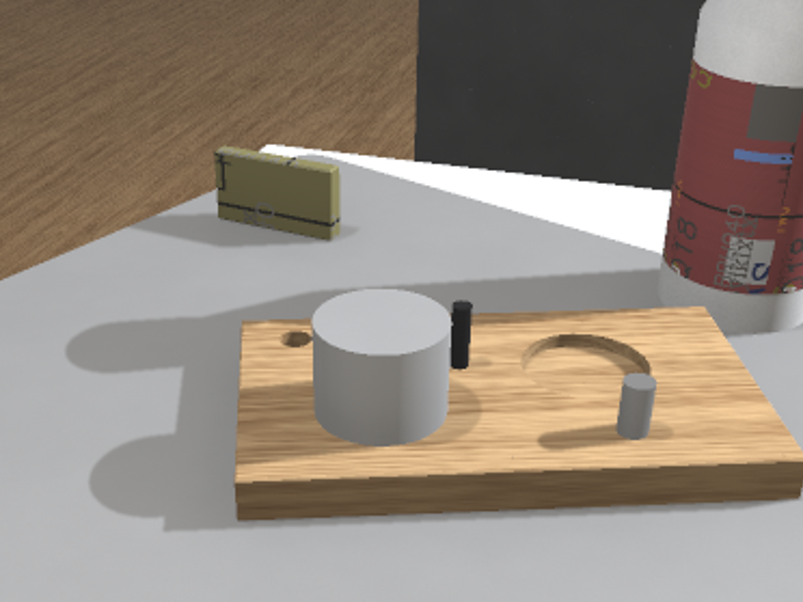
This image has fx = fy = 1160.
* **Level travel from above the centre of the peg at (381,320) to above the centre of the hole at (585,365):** 6.8 cm
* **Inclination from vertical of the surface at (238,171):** 0°
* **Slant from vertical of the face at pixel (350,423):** 0°
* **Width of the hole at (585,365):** 3.9 cm
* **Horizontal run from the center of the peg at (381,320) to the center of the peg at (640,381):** 7.1 cm
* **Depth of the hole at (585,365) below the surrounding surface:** 0.5 cm
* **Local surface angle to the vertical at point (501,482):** 2°
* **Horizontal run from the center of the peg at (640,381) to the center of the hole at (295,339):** 11.0 cm
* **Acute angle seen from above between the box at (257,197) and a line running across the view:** 24°
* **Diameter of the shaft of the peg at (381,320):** 3.8 cm
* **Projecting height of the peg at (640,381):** 1.6 cm
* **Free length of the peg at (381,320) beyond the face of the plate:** 2.9 cm
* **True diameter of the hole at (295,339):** 1.0 cm
